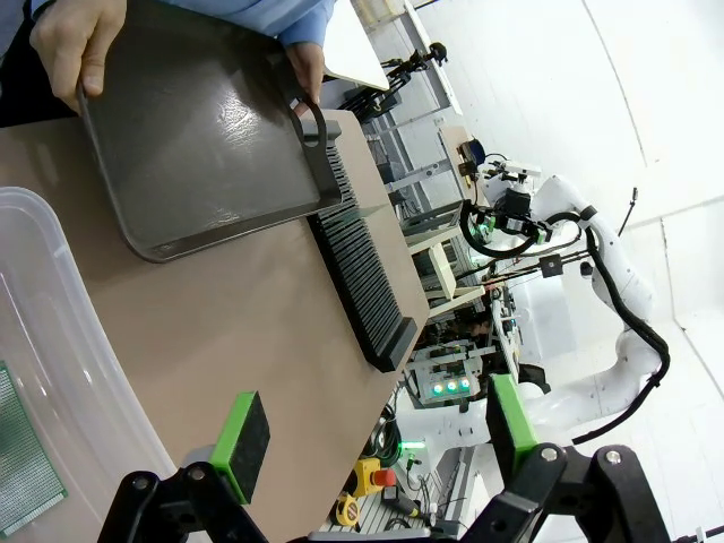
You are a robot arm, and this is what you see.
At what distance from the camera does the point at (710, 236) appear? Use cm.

It's roughly 330.8 centimeters from the lens.

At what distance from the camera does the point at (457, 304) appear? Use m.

That's 2.206 meters.

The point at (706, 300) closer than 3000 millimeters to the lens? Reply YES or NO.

NO

